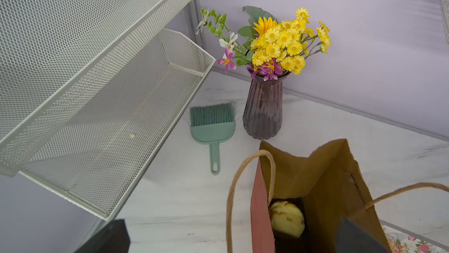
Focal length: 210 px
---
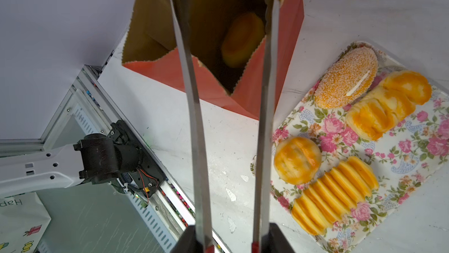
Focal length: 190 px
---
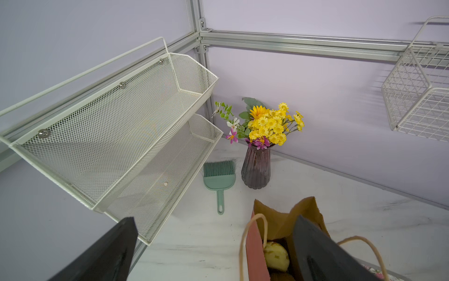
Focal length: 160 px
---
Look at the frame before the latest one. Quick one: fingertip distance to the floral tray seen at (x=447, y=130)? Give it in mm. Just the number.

398

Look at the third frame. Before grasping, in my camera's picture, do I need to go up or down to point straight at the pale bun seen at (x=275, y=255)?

down

